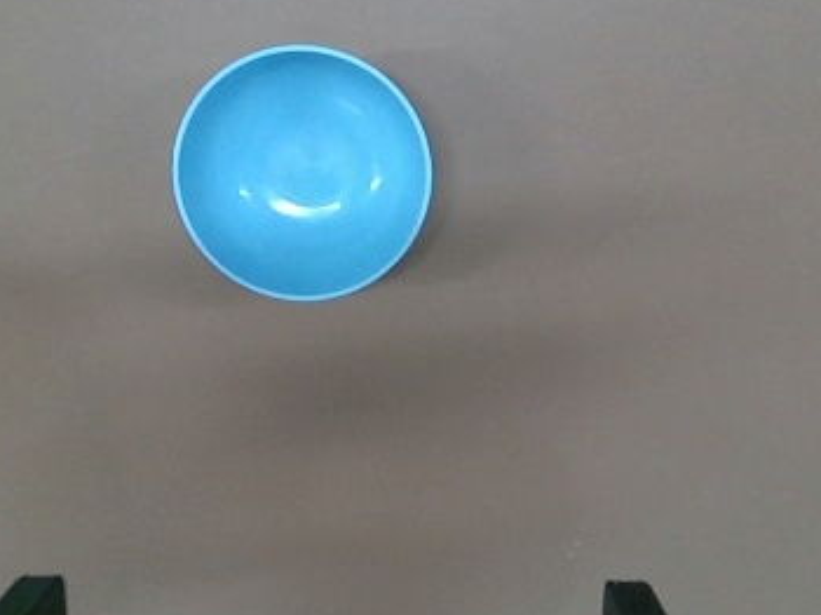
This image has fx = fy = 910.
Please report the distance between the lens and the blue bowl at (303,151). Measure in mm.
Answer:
507 millimeters
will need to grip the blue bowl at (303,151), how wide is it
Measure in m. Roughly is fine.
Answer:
0.13 meters
